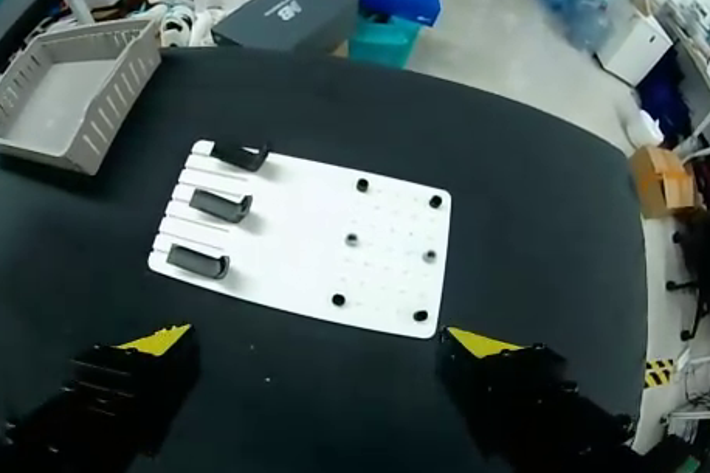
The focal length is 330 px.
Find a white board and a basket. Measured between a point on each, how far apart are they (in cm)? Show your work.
White board: pixel (293, 259), depth ≈ 31.2 cm
Basket: pixel (67, 93), depth ≈ 42.0 cm
Difference in the image plane ≈ 48.8 cm
Depth difference = 42.0 − 31.2 = 10.8 cm
Straight-line distance = √(difference in the image plane² + depth difference²) = √(48.8² + 10.8²) = 50.0 cm
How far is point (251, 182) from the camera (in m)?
0.34
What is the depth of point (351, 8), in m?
0.70
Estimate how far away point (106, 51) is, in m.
0.43
